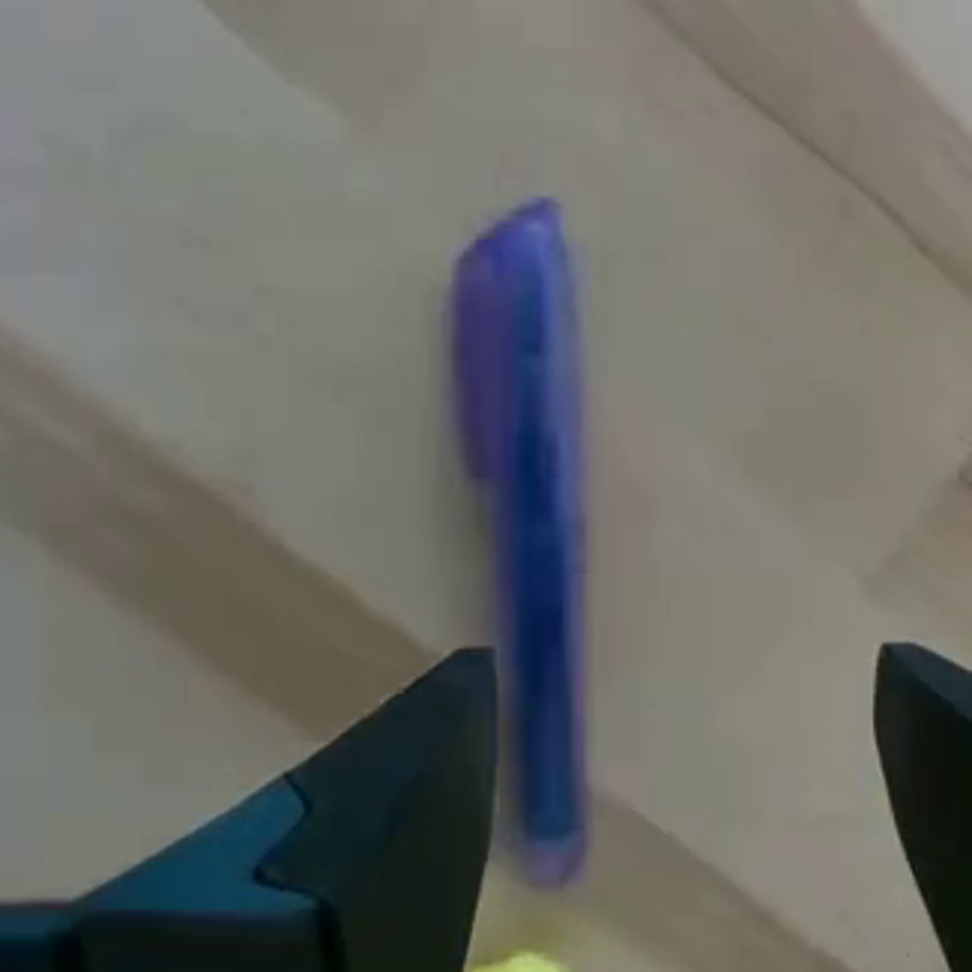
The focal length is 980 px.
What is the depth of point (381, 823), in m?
0.066
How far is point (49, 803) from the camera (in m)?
0.129
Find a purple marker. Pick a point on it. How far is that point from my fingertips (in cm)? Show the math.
Where the fingertips would meet: pixel (707, 696), depth: about 10.9 cm
Purple marker: pixel (524, 512), depth: about 13.0 cm
Ahead = object depth - fingertip depth = 13.0 - 10.9 = 2.1 cm
Right of the fingertips: about -2.2 cm
Down from the fingertips: about -2.1 cm
Straight-line distance = sqrt(ahead^2 + right^2 + down^2) = sqrt(2.1^2 + (-2.2)^2 + (-2.1)^2) = 3.7 cm
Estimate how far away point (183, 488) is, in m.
0.126
